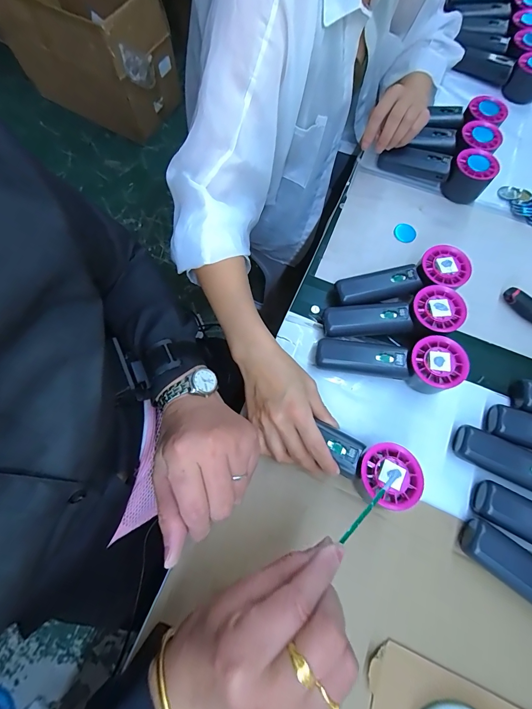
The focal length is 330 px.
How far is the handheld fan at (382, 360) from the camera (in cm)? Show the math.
Opposite edges: (315, 364), (469, 364)
Actual span ≈ 17.8 cm
Apparent span = 469 - 315 = 154 px
Depth = focal length · actual span / apparent span = 330 · 17.8 / 154 = 38.1 cm
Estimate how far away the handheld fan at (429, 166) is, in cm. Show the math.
Opposite edges: (378, 167), (500, 168)
Actual span ≈ 17.9 cm
Apparent span = √((500 - 378)² + (168 - 167)²) = 122 px
Depth = focal length · actual span / apparent span = 330 · 17.9 / 122 = 48.4 cm
